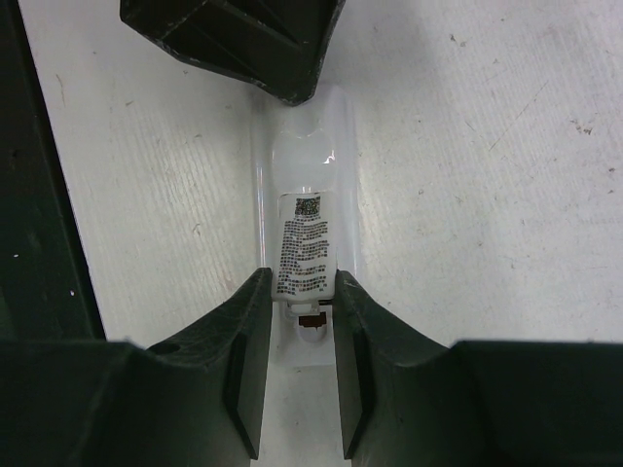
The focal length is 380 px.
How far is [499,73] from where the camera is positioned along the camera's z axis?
0.198m

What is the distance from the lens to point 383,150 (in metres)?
0.195

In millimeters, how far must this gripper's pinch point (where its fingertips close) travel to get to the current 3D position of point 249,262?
51

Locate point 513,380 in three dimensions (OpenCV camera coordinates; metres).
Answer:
(0.017, 0.012, 0.032)

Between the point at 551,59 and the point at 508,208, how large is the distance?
0.082 m

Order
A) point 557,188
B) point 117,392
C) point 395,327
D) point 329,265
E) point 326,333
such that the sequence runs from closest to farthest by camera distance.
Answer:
point 117,392 → point 395,327 → point 329,265 → point 326,333 → point 557,188

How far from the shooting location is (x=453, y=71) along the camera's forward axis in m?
0.198

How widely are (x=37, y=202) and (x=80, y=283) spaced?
0.047m

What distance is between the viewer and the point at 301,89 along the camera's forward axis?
163 mm

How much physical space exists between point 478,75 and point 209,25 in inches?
5.57

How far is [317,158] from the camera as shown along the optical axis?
0.171 meters

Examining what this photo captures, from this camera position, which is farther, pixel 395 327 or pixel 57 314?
pixel 57 314

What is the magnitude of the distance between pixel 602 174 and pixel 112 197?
0.825 ft

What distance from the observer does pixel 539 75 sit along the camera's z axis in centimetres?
19.8

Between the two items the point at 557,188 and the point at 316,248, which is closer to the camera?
the point at 316,248

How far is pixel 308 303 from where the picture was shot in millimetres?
134

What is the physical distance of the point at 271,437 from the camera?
187 millimetres

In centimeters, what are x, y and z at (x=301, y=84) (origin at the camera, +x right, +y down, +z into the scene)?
(-0.3, -6.2, 16.0)

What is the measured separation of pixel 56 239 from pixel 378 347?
185 mm

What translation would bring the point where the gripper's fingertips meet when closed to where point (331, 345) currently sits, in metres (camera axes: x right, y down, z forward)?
(0.013, 0.033, 0.026)

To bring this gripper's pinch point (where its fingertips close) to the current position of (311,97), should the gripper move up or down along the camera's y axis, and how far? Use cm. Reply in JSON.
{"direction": "up", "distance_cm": 7.9}

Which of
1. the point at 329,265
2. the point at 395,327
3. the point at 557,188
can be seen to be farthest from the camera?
the point at 557,188

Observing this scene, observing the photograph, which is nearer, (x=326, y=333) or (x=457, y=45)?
(x=326, y=333)

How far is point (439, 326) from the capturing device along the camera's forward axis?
19.1 centimetres

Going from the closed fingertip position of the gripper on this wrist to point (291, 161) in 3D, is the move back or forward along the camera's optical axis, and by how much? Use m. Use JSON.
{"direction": "forward", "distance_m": 0.022}

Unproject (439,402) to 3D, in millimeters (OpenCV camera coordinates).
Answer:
(14, 18, 40)

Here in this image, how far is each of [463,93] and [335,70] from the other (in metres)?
0.068
